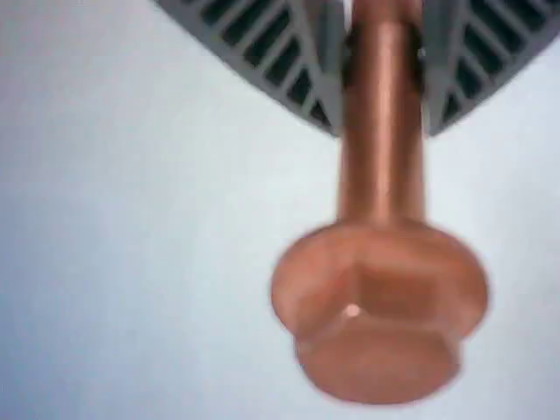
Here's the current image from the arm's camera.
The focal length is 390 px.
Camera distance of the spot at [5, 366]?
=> approx. 23.4 centimeters
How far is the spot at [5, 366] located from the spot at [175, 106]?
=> approx. 19.2 centimeters
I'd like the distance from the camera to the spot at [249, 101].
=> approx. 16.9 centimeters
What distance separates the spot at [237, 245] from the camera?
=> approx. 19.7 centimeters
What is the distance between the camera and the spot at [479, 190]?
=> approx. 18.4 centimeters
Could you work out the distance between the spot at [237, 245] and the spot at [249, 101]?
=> approx. 7.0 centimeters
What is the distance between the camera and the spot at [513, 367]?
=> approx. 22.8 centimeters
